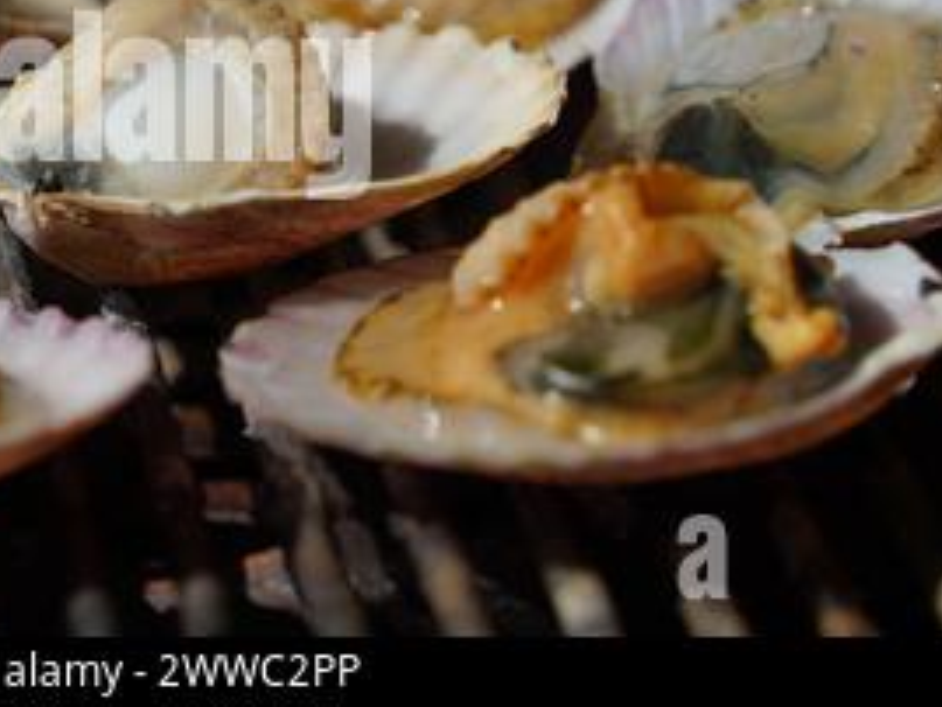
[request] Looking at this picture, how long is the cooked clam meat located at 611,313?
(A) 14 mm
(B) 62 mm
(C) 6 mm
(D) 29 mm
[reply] (B) 62 mm
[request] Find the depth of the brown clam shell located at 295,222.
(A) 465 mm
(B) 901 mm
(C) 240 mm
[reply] (A) 465 mm
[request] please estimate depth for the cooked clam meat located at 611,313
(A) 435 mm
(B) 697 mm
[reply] (A) 435 mm
